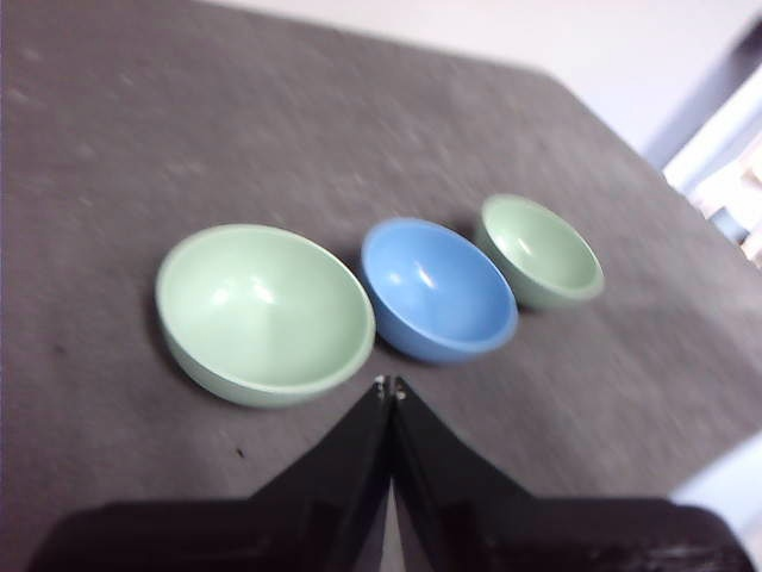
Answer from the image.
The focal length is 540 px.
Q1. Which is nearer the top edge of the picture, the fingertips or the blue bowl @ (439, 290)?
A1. The blue bowl @ (439, 290) is nearer the top of the picture than the fingertips.

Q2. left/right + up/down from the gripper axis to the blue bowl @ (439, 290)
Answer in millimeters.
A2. It's 45 mm right and 103 mm down in the gripper's frame.

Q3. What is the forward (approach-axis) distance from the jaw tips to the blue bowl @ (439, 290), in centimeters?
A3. 35.3 cm more.

